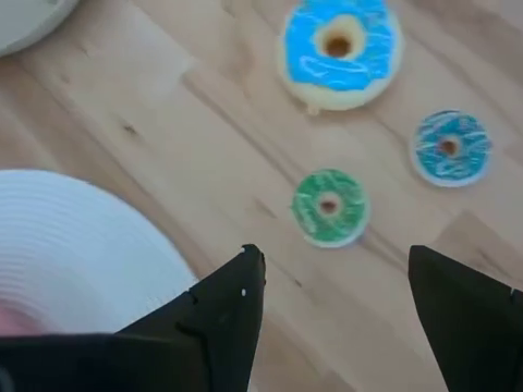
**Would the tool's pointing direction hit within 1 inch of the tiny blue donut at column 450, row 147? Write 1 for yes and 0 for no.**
0

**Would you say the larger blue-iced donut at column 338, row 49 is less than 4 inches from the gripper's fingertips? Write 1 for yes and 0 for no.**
0

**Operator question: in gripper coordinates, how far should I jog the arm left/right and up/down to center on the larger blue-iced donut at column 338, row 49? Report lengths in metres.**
0.013 metres right, then 0.067 metres up

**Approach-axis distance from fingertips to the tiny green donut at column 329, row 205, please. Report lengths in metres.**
0.112 metres

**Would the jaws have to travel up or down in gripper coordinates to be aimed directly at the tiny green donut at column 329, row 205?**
down

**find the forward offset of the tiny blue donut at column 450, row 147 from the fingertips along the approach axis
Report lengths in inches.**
4.8 inches

